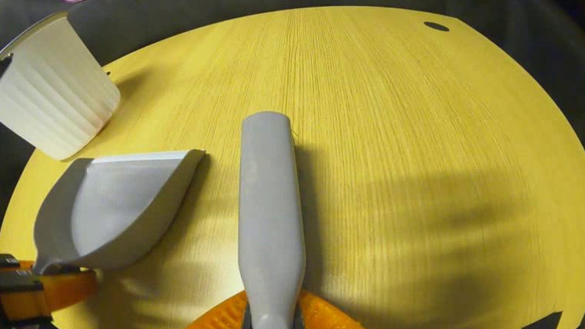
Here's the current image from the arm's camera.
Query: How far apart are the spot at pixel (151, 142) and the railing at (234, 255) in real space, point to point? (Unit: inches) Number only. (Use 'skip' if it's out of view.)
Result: skip
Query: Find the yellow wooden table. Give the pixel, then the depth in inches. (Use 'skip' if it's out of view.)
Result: (431, 180), 6.6 in
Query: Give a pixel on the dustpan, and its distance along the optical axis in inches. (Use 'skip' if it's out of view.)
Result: (110, 206), 6.9 in
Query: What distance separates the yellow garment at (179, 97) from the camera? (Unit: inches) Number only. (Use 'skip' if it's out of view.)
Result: skip
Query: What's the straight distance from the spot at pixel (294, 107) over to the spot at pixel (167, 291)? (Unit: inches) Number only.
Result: 7.9
